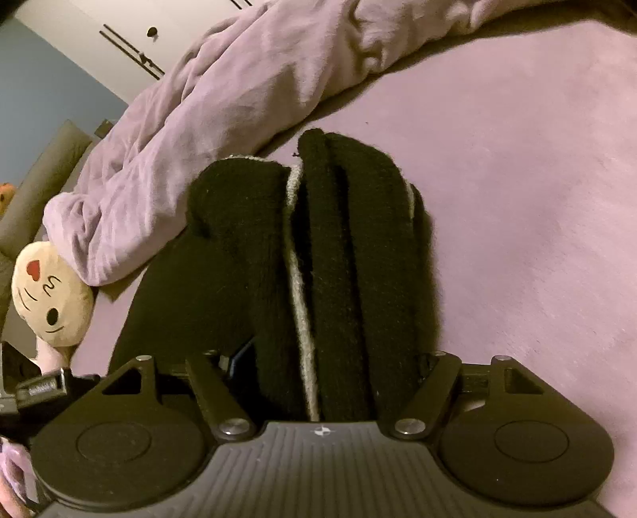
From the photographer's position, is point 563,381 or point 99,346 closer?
point 563,381

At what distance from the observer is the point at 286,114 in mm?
289

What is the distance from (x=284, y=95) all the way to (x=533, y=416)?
0.321 meters

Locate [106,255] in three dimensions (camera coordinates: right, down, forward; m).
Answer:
(-0.366, -0.024, 0.405)

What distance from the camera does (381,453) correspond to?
0.159 ft

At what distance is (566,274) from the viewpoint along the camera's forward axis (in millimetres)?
102

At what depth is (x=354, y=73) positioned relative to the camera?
0.855 feet

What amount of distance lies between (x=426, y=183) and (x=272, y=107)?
0.196 meters

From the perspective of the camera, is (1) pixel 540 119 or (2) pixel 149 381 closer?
(2) pixel 149 381

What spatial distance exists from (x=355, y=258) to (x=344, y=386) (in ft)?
0.155

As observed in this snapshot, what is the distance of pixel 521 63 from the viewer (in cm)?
15.8

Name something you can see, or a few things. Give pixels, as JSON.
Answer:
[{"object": "cream plush toy", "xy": [51, 295]}]

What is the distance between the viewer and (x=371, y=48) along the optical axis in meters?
0.236

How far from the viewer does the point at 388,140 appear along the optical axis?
216 millimetres

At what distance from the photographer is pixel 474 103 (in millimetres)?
176

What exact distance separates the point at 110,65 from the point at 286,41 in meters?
2.261

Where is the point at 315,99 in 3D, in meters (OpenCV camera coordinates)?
(-0.008, -0.179, 0.277)

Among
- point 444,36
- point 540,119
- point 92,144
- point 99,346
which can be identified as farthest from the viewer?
point 92,144
